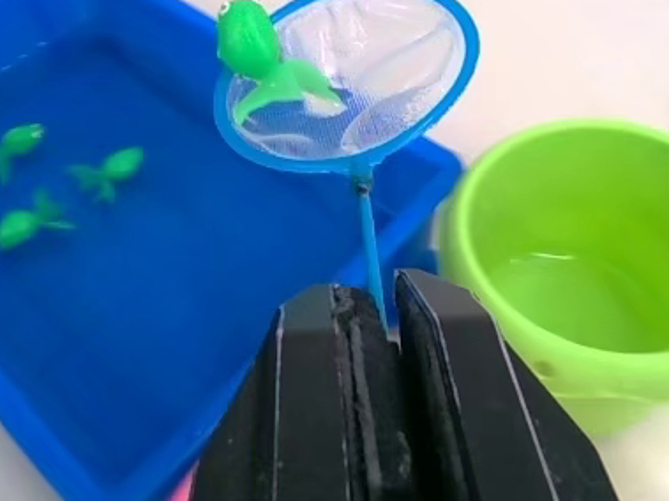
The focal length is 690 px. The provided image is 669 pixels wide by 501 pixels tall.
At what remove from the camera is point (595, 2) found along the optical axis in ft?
1.464

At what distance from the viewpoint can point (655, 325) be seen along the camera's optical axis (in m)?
0.272

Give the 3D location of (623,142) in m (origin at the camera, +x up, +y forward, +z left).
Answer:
(0.040, 0.251, -0.106)

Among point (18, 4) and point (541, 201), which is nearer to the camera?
point (541, 201)

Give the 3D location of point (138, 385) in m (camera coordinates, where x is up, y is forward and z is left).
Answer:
(-0.057, 0.292, 0.083)

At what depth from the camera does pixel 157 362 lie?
0.298 meters

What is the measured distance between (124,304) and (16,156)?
12.7cm

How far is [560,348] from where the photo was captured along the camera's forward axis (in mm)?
203

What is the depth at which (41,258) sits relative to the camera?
33.7 cm

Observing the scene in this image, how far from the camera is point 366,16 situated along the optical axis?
0.200 m

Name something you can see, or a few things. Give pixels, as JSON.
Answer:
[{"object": "blue-rimmed net", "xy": [352, 71]}]

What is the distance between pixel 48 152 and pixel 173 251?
10.8cm

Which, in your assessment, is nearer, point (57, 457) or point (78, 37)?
point (57, 457)

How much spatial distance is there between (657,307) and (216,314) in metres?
0.185

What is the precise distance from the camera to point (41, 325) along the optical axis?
0.314 m

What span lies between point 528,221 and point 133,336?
177mm

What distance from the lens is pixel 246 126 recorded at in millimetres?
185

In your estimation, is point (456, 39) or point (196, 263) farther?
point (196, 263)
